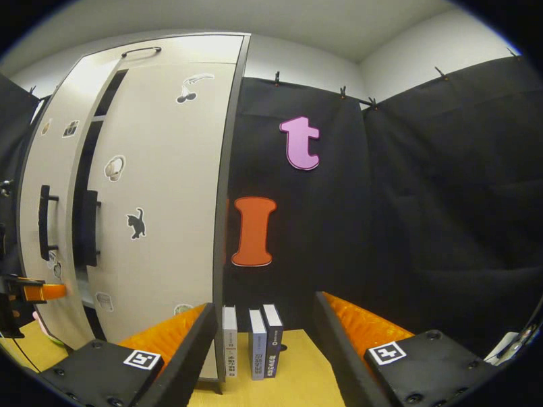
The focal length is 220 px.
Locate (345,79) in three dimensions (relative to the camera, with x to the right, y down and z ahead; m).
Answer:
(0.684, -1.264, 1.564)

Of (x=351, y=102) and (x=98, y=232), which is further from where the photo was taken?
(x=351, y=102)

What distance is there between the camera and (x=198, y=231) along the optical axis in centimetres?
33.3

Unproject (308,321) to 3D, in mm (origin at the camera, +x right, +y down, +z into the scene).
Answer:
(189, 644, 891)

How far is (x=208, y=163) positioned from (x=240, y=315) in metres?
0.782

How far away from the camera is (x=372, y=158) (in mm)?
983

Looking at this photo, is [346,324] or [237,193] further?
[237,193]

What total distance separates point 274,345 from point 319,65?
2155 millimetres

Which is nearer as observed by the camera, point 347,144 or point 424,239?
point 424,239

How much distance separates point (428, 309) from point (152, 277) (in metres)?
0.951

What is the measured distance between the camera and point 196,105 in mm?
351

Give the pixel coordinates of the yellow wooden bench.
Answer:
(272, 406)

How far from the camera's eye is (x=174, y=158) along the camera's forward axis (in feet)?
1.087

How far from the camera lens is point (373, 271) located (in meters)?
0.904

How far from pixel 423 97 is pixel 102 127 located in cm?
113.7

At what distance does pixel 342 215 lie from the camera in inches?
37.23

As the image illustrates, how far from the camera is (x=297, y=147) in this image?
94.0cm

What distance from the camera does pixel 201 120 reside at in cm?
35.0
